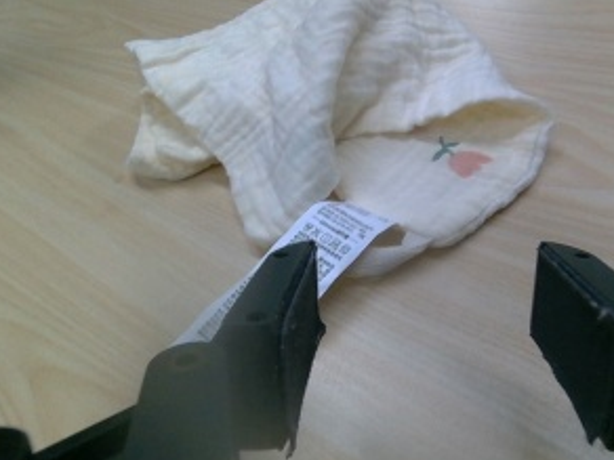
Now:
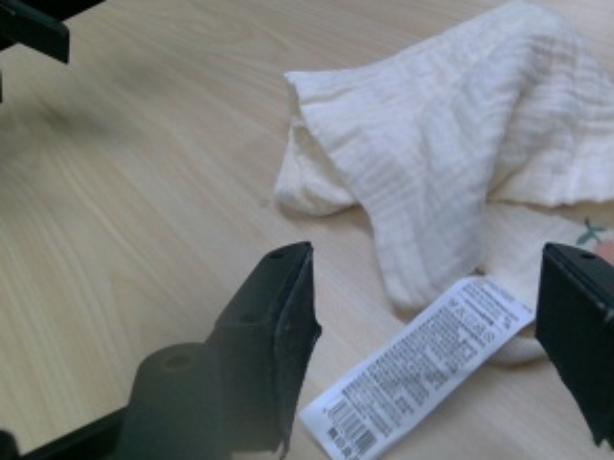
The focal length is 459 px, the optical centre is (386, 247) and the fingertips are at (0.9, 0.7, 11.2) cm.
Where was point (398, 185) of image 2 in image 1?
[248, 129]
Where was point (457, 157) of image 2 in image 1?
[296, 86]
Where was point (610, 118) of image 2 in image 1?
[452, 44]
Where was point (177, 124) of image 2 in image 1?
[19, 119]
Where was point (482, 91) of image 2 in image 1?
[318, 22]
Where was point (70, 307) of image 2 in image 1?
out of view
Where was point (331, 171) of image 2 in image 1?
[185, 132]
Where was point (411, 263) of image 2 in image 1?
[266, 200]
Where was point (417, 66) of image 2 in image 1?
[263, 20]
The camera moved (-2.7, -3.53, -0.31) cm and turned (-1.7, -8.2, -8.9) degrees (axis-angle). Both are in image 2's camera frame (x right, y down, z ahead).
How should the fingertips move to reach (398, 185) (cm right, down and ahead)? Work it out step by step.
Match in image 1: (248, 129)
Lens distortion: small
Corrected for the turn = (248, 129) rotated by (1.7, 8.2, 8.9) degrees = (336, 103)
Shift in y = 103 − 185 = -82 px
Pixels from centre = 103 − 247 = -144 px
Depth = (focal length × move down − pixels from centre × move ahead) ÷ shift = (459 × (-3.53) − (-144) × (-0.31)) ÷ (-82) = (-1620.27 − 44.64) ÷ (-82) = -1664.91 ÷ (-82) = 20.3 cm
Right of the camera = (x − centre x) × depth ÷ focal length = (398 − 386) × 20.3 ÷ 459 = 0.5 cm
Down from the camera = (y − centre y) × depth ÷ focal length = (185 − 247) × 20.3 ÷ 459 = -2.7 cm
Offset = (right, down, depth) − fingertips = (0.5, -2.7, 20.3) − (0.9, 0.7, 11.2) = (-0.4, -3.4, 9.1) cm
Between the fingers? no
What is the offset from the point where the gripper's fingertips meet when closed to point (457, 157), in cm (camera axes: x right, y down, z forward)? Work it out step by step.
Match in image 1: (296, 86)
Lens distortion: small
Corrected for the turn = (296, 86) rotated by (1.7, 8.2, 8.9) degrees = (389, 66)
Shift in y = 66 − 157 = -91 px
Pixels from centre = 66 − 247 = -181 px
Depth = (focal length × move down − pixels from centre × move ahead) ÷ shift = (459 × (-3.53) − (-181) × (-0.31)) ÷ (-91) = (-1620.27 − 56.11) ÷ (-91) = -1676.38 ÷ (-91) = 18.4 cm
Right of the camera = (x − centre x) × depth ÷ focal length = (457 − 386) × 18.4 ÷ 459 = 2.8 cm
Down from the camera = (y − centre y) × depth ÷ focal length = (157 − 247) × 18.4 ÷ 459 = -3.6 cm
Offset = (right, down, depth) − fingertips = (2.8, -3.6, 18.4) − (0.9, 0.7, 11.2) = (1.9, -4.3, 7.2) cm
Between the fingers? no
